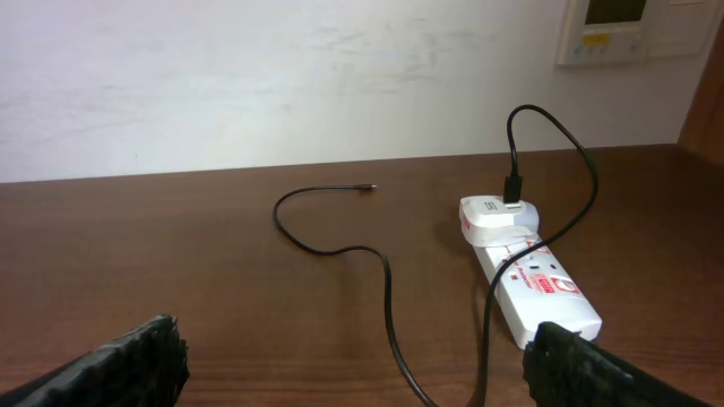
Query: How far away is the white adapter at pixel (539,295) from the hand's fingertips? Tell me briefly.
Result: 25.5 cm.
